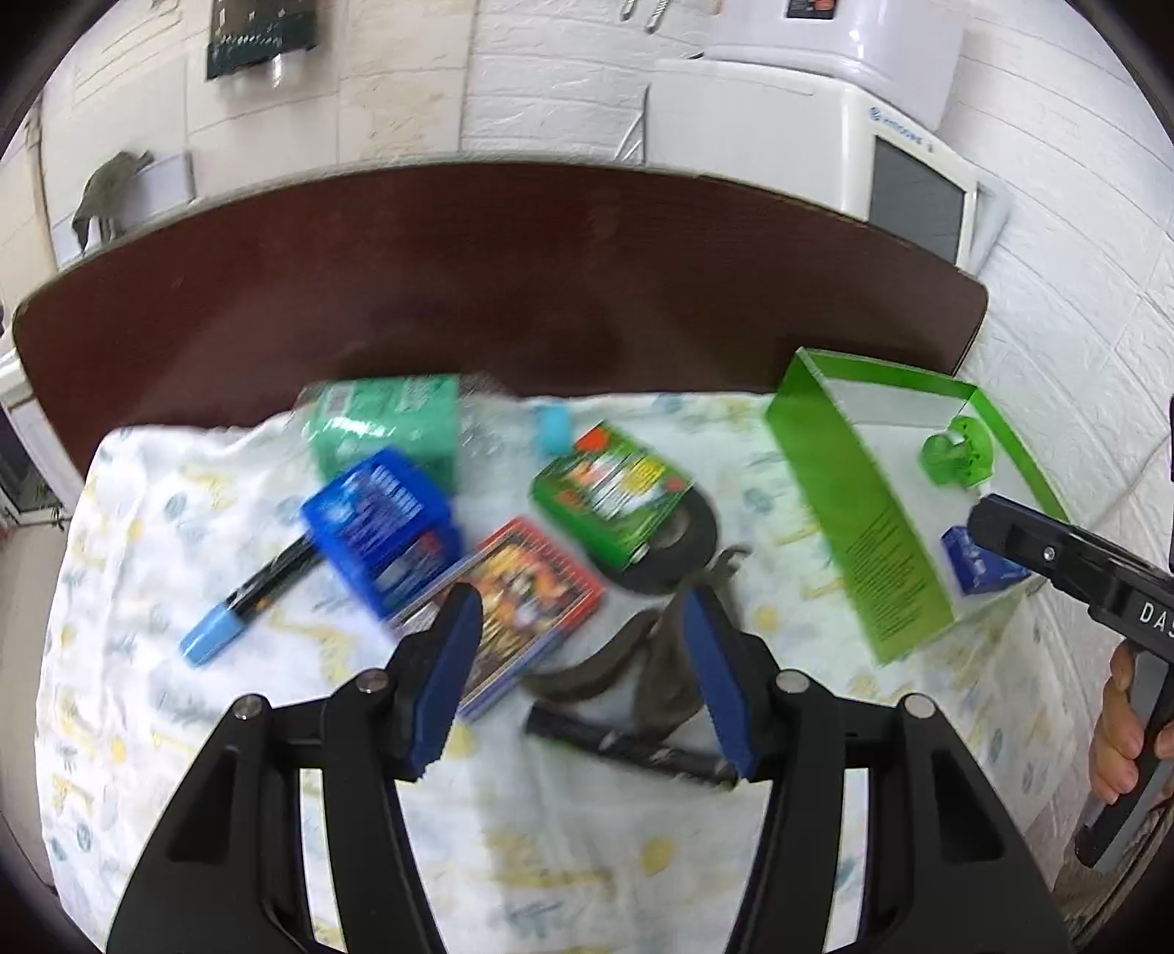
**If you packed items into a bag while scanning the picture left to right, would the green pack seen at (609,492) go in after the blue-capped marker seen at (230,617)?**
yes

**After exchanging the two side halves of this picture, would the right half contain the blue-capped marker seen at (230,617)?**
yes

